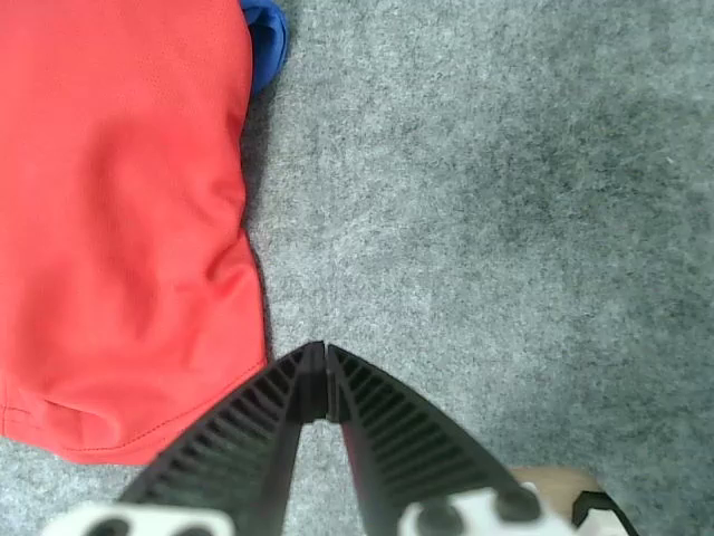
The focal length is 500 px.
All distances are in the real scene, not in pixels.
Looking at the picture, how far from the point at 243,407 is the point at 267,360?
140mm

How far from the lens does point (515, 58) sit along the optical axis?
8.38 inches

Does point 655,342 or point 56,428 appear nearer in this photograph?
point 655,342

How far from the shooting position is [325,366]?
12.3cm

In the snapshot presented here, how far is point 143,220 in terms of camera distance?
209mm

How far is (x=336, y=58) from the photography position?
225mm

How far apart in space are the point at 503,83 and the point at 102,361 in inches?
8.52

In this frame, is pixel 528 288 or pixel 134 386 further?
pixel 134 386

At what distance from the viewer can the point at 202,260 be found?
0.721ft

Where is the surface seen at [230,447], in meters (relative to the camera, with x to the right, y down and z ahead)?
(-0.023, 0.032, 0.092)

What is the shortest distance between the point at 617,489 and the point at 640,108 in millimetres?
160

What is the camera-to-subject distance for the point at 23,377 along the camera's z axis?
0.227m

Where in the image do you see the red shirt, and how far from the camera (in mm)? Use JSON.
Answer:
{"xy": [112, 201], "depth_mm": 201}

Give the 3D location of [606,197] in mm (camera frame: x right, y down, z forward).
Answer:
(105, -30, 211)

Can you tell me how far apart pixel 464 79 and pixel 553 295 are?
0.100 meters

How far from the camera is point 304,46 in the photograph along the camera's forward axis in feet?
0.745

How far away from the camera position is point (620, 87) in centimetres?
20.7
